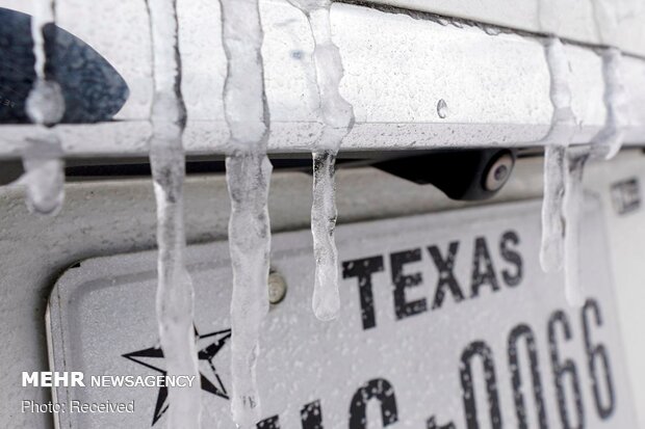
depth reading for the hanging icicle at <573, 167> (millimeters) = 462
greater camera distance (the spot at <325, 231>, the spot at <347, 296>) = spot at <347, 296>
the license plate at <385, 338> depth estimate (millimeters) = 487
farther from viewpoint the spot at <304, 45> vs the icicle at <576, 170> = icicle at <576, 170>
